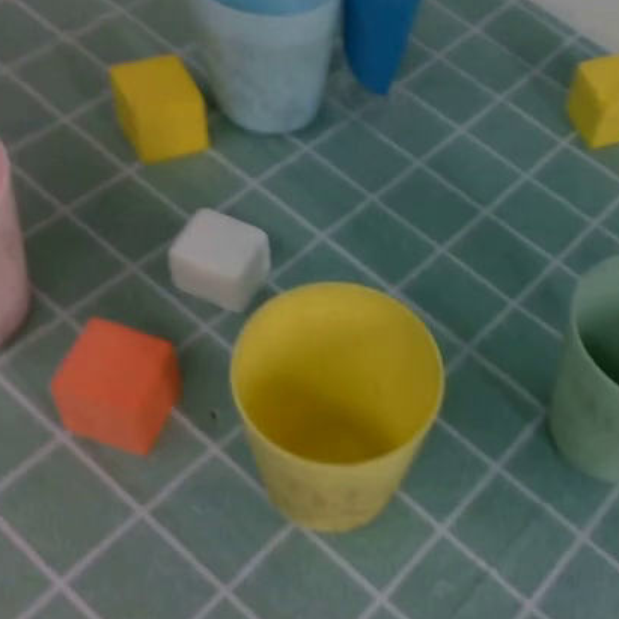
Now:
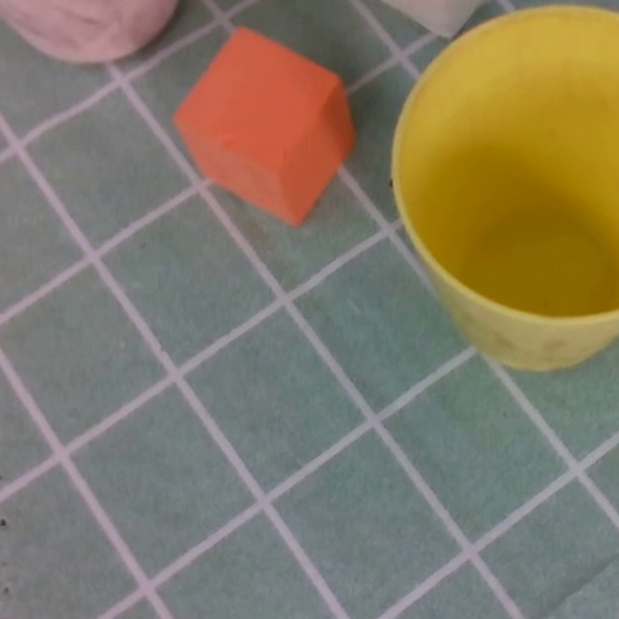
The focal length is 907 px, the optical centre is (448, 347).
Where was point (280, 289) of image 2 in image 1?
[137, 504]
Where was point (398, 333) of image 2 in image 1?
[234, 523]
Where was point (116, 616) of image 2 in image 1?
out of view
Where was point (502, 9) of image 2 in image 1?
[274, 291]
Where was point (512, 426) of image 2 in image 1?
[330, 575]
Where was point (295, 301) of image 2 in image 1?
[151, 511]
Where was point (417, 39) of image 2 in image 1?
[217, 316]
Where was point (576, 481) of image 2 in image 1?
[382, 607]
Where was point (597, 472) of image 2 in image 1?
[396, 597]
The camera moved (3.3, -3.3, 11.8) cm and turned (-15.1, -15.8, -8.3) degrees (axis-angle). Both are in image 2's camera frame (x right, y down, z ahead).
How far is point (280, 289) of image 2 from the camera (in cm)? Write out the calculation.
In image 1: (137, 504)
Lens distortion: small
Without the rotation = (137, 504) rotated by (15.1, 15.8, 8.3) degrees = (399, 234)
Disparity in x = 399 - 280 = 119 px
Pixels from centre = 399 - 448 = -49 px
Depth = (focal length · move right - pixels from centre · move ahead) / disparity = (907 · 3.3 - (-49) · 11.8) / 119 = (2993.1 - (-578.2)) / 119 = 3571.3 / 119 = 30.0 cm
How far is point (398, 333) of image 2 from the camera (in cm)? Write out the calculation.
In image 1: (234, 523)
Lens distortion: small
Without the rotation = (234, 523) rotated by (15.1, 15.8, 8.3) degrees = (485, 266)
Disparity in x = 485 - 398 = 87 px
Pixels from centre = 485 - 448 = 37 px
Depth = (focal length · move right - pixels from centre · move ahead) / disparity = (907 · 3.3 - 37 · 11.8) / 87 = (2993.1 - 436.6) / 87 = 2556.5 / 87 = 29.4 cm
